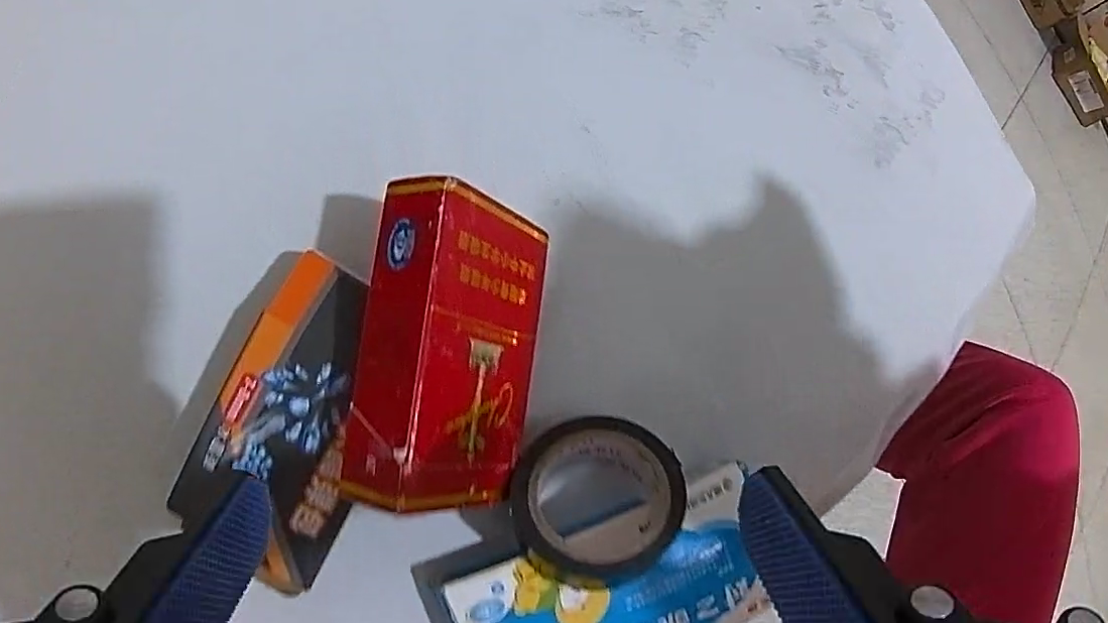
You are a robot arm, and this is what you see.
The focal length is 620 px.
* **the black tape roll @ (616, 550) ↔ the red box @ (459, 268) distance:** 9.2 cm
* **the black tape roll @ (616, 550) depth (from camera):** 16.7 cm
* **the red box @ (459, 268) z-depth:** 15.7 cm
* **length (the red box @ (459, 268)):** 8.4 cm
